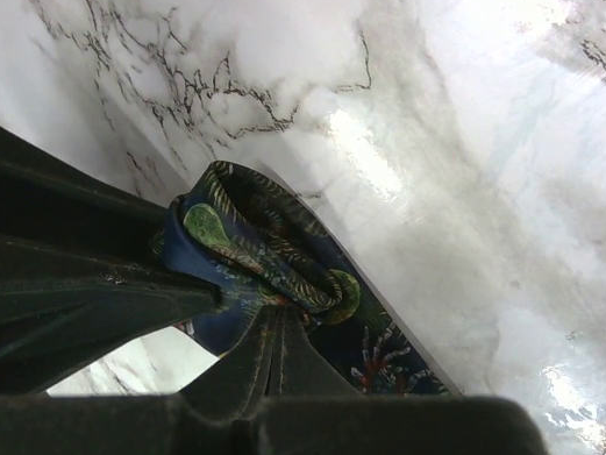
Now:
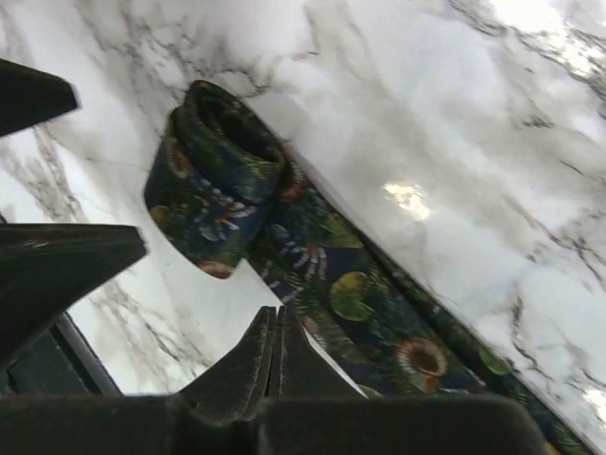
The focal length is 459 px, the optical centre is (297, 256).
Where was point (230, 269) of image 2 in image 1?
hidden
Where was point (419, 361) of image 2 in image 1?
out of view
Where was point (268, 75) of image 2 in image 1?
[293, 107]
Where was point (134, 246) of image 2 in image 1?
moved
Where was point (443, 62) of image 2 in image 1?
[558, 128]
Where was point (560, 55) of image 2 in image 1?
out of view
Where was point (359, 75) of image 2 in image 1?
[430, 126]
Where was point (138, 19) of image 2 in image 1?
[106, 2]
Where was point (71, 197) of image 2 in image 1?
hidden
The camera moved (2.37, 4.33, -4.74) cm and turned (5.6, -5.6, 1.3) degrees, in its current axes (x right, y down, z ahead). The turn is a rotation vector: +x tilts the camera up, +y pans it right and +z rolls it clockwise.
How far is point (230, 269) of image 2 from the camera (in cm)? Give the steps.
Match in image 1: hidden, so can't triangulate
Depth ~ 19.4 cm
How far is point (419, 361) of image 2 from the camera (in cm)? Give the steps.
Match in image 1: out of view, so can't triangulate
Depth ~ 17.0 cm
